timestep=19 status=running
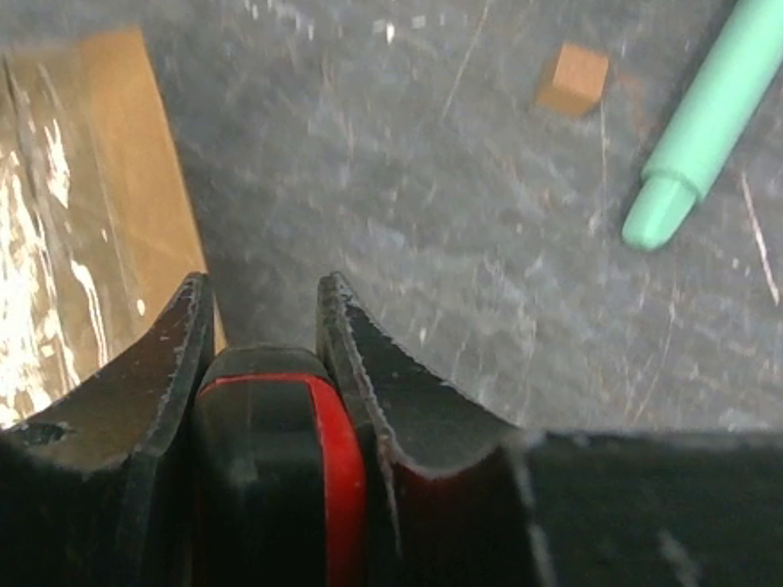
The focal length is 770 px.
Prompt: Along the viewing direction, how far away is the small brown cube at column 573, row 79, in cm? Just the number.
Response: 38.5

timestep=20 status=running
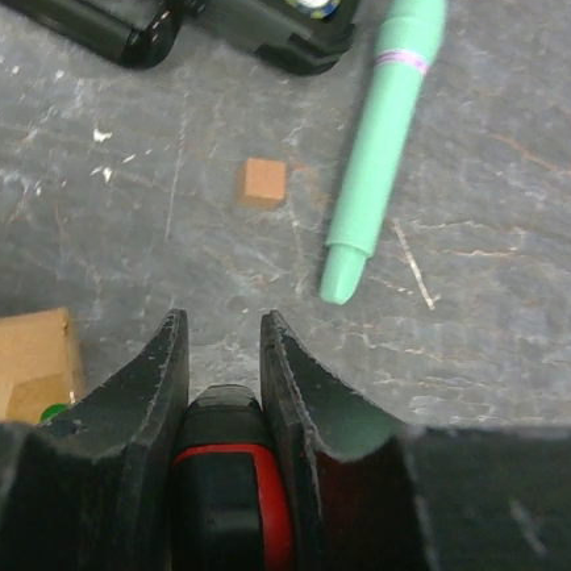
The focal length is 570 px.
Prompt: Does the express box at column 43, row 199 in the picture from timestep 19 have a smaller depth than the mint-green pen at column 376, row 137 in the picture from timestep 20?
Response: yes

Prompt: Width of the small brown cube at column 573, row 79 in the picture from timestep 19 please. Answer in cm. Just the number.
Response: 2.8

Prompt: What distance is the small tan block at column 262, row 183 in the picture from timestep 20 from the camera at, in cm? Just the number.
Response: 35.6

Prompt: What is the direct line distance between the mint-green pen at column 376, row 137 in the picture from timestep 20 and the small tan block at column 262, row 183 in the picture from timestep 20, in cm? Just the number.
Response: 8.7

